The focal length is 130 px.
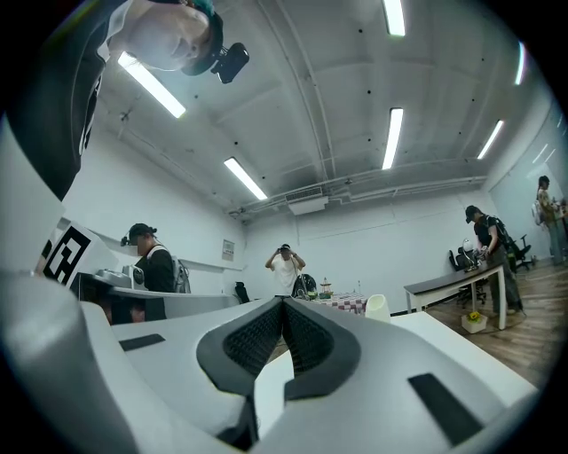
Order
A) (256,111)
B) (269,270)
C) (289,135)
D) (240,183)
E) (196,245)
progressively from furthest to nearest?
(269,270), (240,183), (196,245), (289,135), (256,111)

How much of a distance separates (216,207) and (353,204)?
3563 mm

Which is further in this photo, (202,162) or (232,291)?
(232,291)

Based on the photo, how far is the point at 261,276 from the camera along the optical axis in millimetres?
3542

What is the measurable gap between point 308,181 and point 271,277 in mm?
2681

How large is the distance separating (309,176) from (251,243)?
2.486 m

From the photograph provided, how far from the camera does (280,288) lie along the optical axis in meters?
2.116

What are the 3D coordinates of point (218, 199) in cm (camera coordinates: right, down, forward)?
(-169.9, -77.5, 319.7)

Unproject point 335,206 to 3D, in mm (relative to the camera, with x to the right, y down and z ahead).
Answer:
(1323, -629, 3373)

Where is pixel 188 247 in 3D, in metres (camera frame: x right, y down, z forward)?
(-1.952, 0.362, 2.365)

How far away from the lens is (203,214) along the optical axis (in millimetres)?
2853

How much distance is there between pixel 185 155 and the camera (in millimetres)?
2054

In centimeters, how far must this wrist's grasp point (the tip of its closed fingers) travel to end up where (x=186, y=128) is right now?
280.5

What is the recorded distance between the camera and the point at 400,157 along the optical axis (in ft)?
8.178

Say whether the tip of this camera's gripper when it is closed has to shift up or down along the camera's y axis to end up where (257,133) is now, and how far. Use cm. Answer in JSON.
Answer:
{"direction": "up", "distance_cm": 173.0}

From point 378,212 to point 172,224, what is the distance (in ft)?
14.841

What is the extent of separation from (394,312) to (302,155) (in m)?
3.879

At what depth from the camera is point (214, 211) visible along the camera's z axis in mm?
3165

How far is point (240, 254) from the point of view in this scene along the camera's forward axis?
3.763 m

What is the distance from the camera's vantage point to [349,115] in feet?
5.929

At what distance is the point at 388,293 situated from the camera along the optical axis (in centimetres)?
230.6

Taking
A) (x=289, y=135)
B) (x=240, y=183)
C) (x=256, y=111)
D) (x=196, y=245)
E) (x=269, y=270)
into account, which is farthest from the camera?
(x=269, y=270)

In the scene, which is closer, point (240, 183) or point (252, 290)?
point (240, 183)

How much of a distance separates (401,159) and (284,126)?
304.7 centimetres

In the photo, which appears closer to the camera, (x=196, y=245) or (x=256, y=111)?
(x=256, y=111)

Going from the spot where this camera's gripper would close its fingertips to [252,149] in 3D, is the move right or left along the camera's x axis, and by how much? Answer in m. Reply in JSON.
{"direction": "left", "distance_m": 0.603}

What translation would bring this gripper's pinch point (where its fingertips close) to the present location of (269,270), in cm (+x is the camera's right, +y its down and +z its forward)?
(-41.0, 105.2, 339.8)
